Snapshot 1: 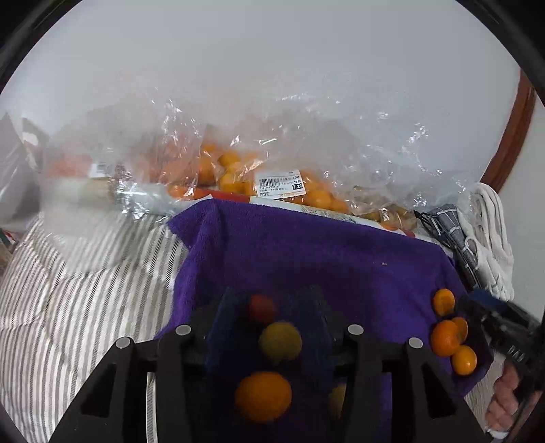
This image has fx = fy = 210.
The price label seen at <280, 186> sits 24.2 cm from the camera.
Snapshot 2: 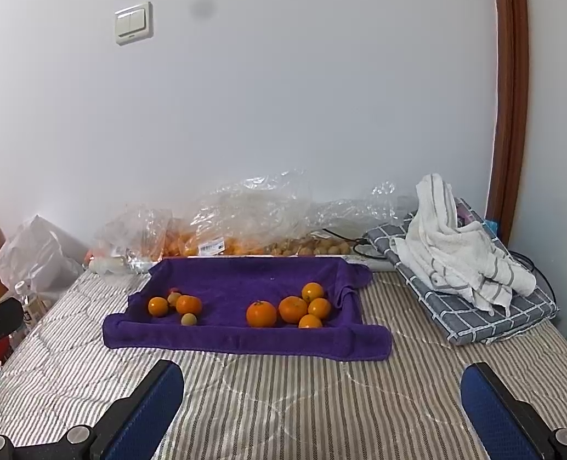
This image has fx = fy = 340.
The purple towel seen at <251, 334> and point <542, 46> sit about 74.6 cm from each other.
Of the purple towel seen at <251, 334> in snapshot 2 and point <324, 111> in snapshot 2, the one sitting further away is point <324, 111> in snapshot 2.
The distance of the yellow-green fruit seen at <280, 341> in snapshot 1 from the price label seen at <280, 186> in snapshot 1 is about 17.6 cm.
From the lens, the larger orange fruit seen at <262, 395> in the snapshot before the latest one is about 8.4 cm away.
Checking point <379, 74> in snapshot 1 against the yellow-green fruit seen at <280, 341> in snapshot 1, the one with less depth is the yellow-green fruit seen at <280, 341> in snapshot 1.
